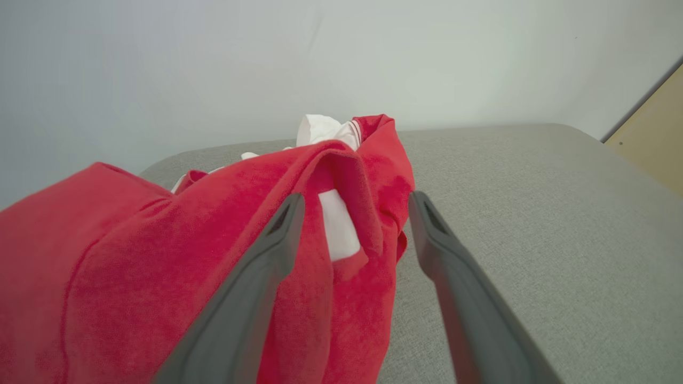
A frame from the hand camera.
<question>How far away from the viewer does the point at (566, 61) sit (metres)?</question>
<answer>approximately 0.523m</answer>
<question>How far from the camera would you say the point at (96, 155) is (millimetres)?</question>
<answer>approximately 367mm</answer>
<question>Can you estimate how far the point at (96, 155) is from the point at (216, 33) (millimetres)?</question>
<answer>approximately 253mm</answer>
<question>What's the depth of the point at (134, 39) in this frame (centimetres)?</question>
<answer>approximately 27.6cm</answer>
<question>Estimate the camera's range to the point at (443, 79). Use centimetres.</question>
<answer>approximately 44.9cm</answer>
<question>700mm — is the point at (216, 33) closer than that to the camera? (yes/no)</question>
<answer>yes</answer>
